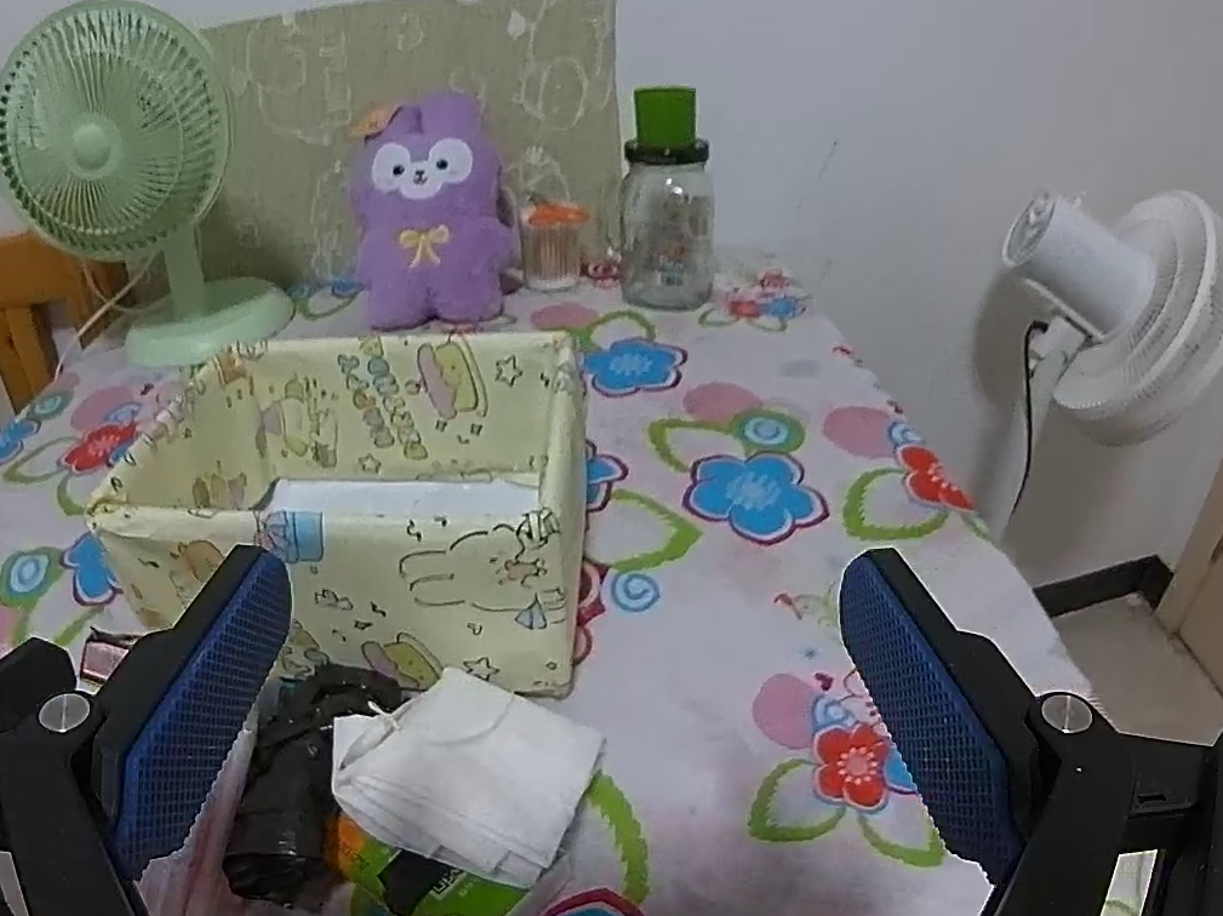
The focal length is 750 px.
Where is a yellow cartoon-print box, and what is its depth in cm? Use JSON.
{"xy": [411, 475], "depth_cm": 40.4}
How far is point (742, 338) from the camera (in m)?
0.581
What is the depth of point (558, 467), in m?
0.272
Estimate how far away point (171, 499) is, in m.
0.309
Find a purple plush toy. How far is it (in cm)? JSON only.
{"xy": [438, 246], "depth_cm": 61.6}
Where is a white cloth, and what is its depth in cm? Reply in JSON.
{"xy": [472, 776], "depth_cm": 20.3}
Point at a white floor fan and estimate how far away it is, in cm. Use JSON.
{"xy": [1146, 301], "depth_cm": 57.8}
